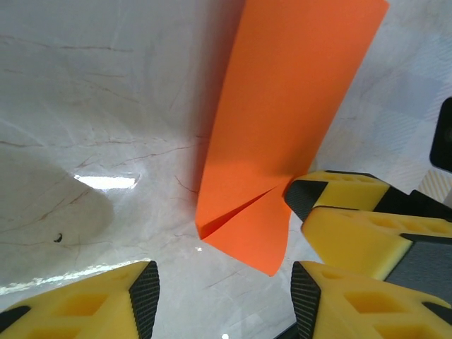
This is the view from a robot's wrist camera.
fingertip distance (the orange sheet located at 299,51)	9.1 cm
